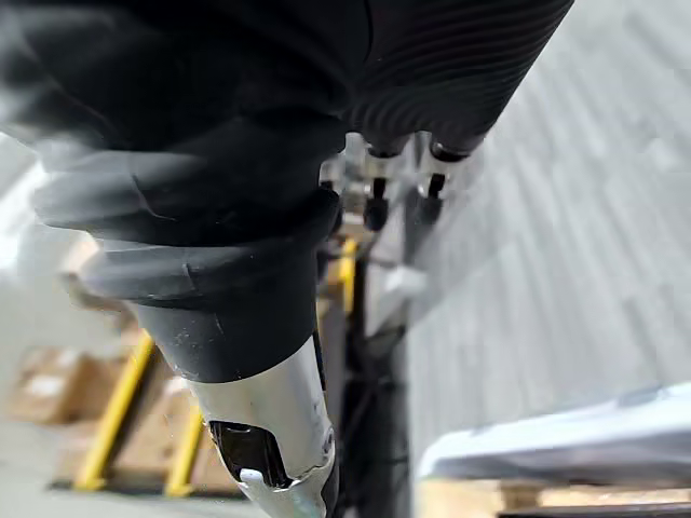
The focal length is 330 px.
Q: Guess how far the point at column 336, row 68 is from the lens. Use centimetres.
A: 5.5 centimetres
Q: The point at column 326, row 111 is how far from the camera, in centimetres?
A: 6.0 centimetres
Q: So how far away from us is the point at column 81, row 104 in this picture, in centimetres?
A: 4.0 centimetres
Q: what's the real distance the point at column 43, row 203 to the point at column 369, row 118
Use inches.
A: 2.8 inches
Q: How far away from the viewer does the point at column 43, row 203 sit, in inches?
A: 1.9 inches
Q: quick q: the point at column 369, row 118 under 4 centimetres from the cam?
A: no
